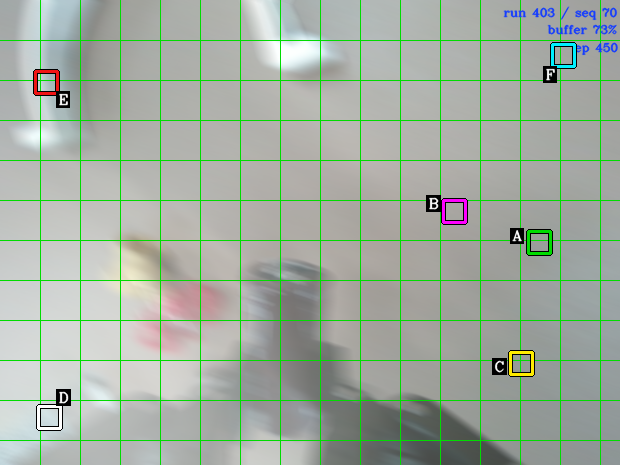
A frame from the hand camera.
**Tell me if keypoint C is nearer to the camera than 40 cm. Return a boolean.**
true

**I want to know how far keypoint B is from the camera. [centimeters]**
19.2 cm

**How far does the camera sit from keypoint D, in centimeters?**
27.4 cm

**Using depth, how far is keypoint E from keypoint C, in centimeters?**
31.6 cm

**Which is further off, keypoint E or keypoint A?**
keypoint E

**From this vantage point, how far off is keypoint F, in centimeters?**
16.2 cm

